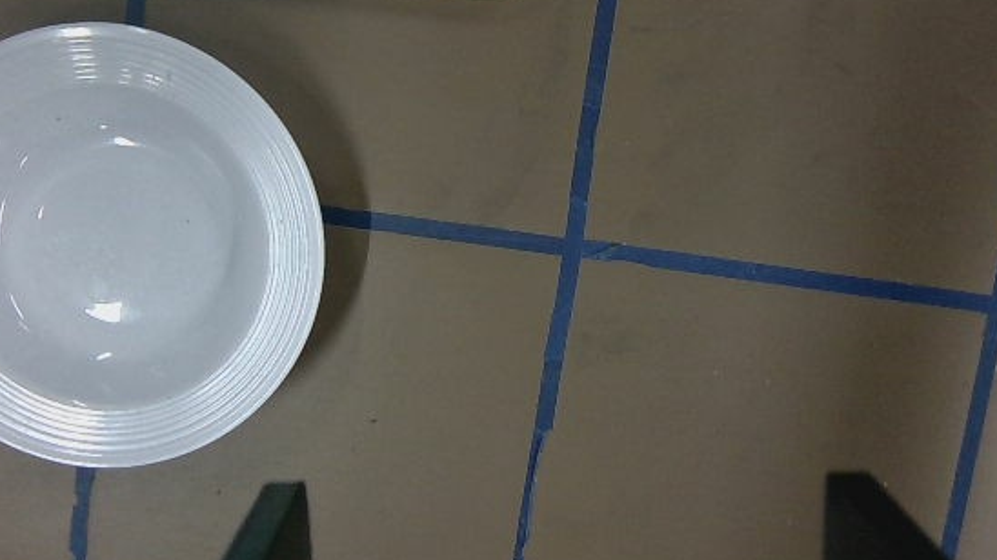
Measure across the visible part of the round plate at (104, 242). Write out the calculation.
Actual span: about 22.5 cm
Opposite edges: (119, 24), (119, 468)
Apparent span = 468 - 24 = 444 px
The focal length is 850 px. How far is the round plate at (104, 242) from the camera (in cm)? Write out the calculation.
Distance = focal length * actual span / apparent span = 850 * 22.5 / 444 = 43.1 cm
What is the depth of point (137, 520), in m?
0.469
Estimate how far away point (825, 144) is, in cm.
45.4
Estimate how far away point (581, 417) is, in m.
0.467
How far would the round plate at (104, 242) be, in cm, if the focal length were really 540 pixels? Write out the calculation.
Distance = focal length * actual span / apparent span = 540 * 22.5 / 444 = 27.4 cm
